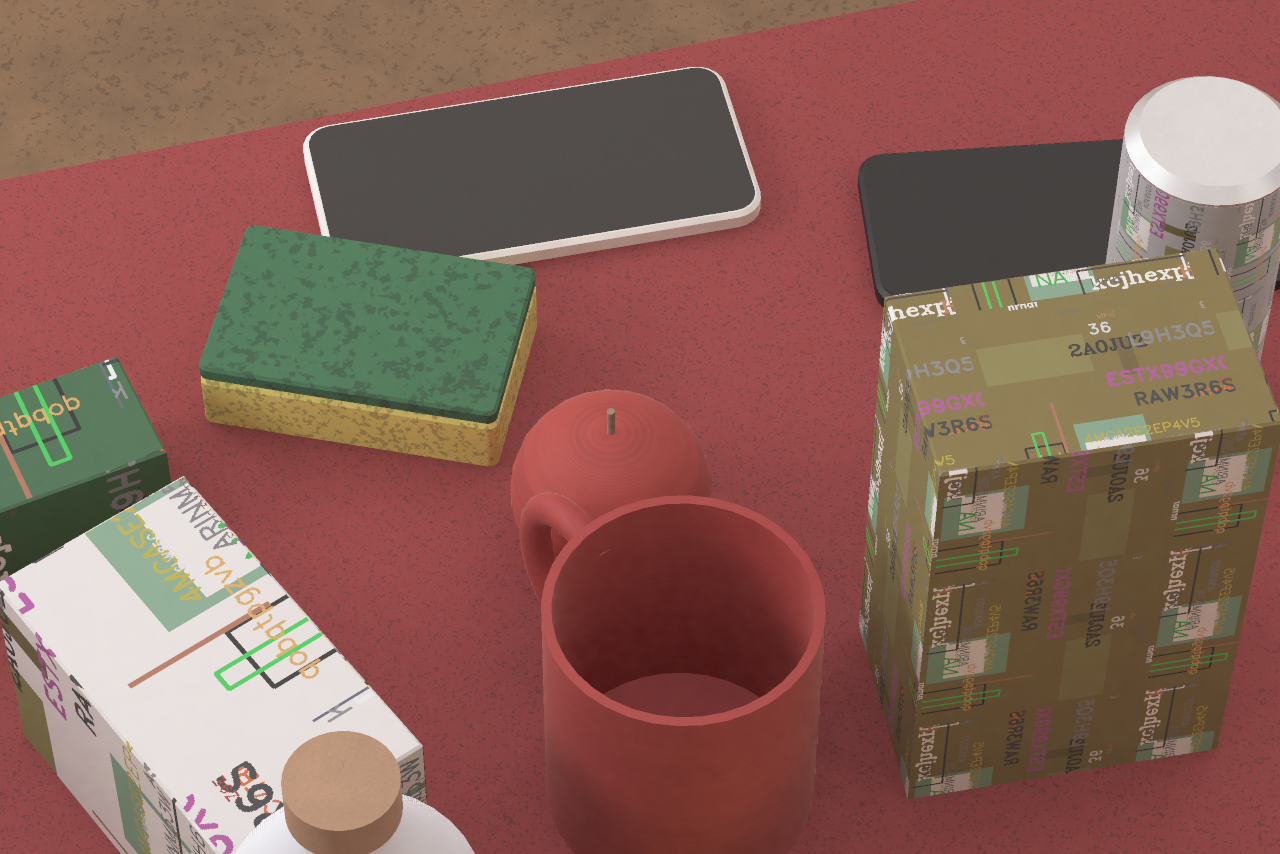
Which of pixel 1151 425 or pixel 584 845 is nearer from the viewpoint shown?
pixel 1151 425

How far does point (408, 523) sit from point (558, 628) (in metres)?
0.12

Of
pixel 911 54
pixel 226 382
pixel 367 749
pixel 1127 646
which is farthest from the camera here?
pixel 911 54

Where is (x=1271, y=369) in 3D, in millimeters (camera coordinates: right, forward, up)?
(208, 1324, 19)

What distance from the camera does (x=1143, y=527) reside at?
113.1 cm

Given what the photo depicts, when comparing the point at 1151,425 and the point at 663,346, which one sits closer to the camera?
the point at 1151,425

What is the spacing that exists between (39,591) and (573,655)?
0.16 metres

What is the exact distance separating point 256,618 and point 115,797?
0.07 meters

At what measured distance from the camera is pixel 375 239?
4.422 feet

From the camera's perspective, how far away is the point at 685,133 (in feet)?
4.52

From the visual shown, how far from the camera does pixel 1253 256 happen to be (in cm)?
121.9

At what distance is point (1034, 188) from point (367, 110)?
233 millimetres

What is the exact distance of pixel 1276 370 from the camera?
1.32 m

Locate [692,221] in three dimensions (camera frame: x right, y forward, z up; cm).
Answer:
(1.8, 135.5, 6.9)

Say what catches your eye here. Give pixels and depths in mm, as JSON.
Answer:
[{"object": "mug", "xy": [676, 649], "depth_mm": 1233}, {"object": "phone", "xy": [540, 170], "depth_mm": 1368}]

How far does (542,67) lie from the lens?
8.911ft

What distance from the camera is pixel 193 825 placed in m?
1.12

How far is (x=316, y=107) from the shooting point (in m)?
2.69
